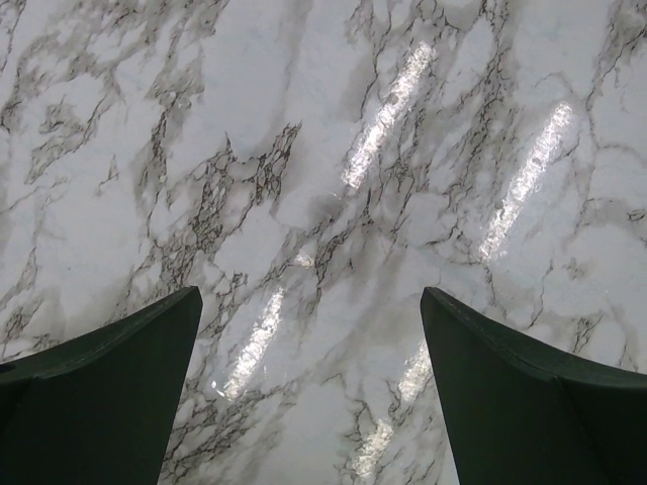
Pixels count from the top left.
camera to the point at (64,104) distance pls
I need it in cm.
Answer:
31.1 centimetres.
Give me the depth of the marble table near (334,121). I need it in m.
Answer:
0.304 metres.
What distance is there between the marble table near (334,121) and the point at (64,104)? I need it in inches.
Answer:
8.5 inches.
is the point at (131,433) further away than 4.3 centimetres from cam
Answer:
Yes.
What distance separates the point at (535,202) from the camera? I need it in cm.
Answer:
29.7 centimetres.
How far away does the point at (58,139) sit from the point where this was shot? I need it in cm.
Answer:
31.0 centimetres.
